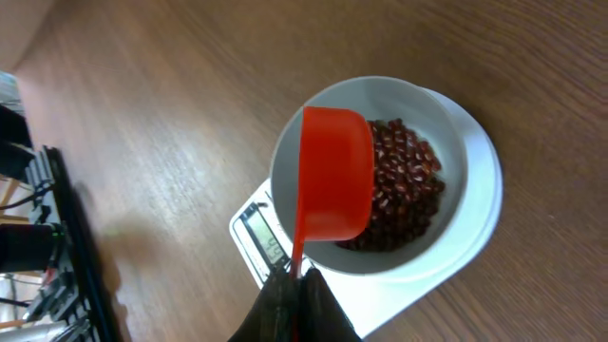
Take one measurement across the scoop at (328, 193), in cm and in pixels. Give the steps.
True size ≈ 2.5 cm
Endpoints: (298, 191), (371, 197)
Size in pixels = √((371 − 298)² + (197 − 191)²) = 73 px
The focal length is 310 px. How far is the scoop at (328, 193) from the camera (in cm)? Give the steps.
Distance from the camera = focal length × true size / size in pixels = 310 × 2.5 / 73 = 10.6 cm
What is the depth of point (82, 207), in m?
0.473
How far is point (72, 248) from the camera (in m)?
0.422
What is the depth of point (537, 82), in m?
0.222
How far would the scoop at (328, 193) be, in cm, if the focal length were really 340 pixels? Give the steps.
Distance from the camera = focal length × true size / size in pixels = 340 × 2.5 / 73 = 11.6 cm
